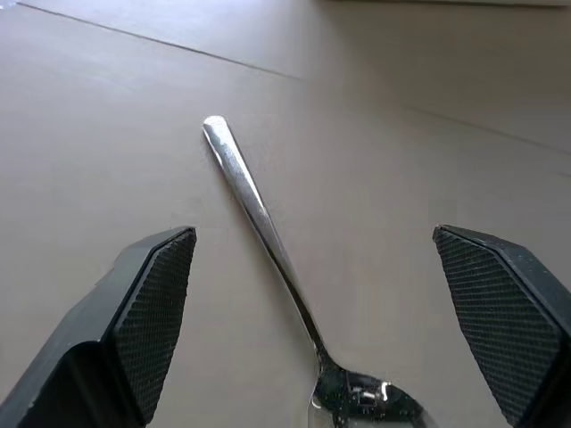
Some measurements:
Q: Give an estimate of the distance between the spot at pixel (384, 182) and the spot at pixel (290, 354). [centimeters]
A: 9.7 cm.
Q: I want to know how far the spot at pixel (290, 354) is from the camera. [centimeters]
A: 12.7 cm.
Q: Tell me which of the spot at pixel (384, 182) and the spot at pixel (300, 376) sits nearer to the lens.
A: The spot at pixel (300, 376).
